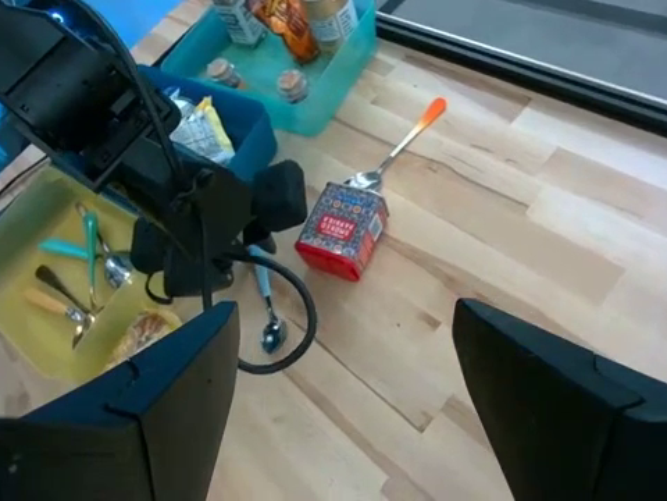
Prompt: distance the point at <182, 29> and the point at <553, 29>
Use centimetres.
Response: 139.7 centimetres.

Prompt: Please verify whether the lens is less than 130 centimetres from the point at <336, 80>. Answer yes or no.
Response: Yes.

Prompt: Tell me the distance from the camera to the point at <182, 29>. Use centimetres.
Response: 75.2 centimetres.

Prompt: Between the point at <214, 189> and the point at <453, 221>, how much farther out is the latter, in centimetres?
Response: 17.2 centimetres.

